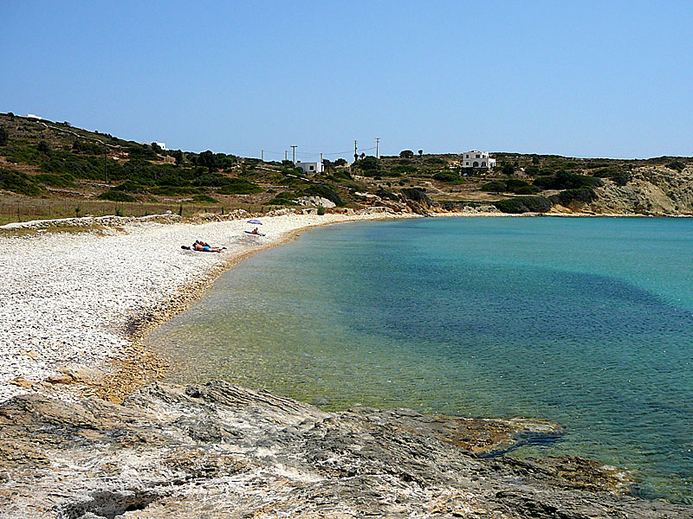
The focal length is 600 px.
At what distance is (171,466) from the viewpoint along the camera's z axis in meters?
5.18

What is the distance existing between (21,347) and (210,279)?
1009 centimetres

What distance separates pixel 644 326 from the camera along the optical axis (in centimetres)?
1409

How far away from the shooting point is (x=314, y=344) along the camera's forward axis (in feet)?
37.2

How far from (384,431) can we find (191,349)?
16.1 ft

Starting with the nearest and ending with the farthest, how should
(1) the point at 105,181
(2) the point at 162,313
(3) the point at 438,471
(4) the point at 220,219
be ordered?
(3) the point at 438,471, (2) the point at 162,313, (4) the point at 220,219, (1) the point at 105,181

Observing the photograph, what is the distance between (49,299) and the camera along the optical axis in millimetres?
11530

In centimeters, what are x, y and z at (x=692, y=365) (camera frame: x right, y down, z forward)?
(617, 189, 1068)

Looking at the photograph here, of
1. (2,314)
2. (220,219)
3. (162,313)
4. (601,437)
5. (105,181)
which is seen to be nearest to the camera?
(601,437)

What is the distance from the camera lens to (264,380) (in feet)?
29.6

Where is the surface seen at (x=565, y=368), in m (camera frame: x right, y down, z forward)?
(3.73, 1.87, 10.22)

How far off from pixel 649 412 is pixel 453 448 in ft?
11.2

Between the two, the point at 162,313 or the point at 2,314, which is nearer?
the point at 2,314

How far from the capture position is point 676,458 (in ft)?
22.1

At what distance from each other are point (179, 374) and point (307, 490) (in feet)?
16.0

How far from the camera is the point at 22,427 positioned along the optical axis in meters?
5.63

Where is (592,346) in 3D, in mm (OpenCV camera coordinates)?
(4912, 1736, 11936)

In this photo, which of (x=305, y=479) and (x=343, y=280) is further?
(x=343, y=280)

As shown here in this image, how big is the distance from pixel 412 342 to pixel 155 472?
7.37 m

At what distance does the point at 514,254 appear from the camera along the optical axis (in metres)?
31.5

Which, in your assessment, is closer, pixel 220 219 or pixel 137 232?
pixel 137 232

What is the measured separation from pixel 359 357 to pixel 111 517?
644 cm

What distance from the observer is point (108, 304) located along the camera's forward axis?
1241cm
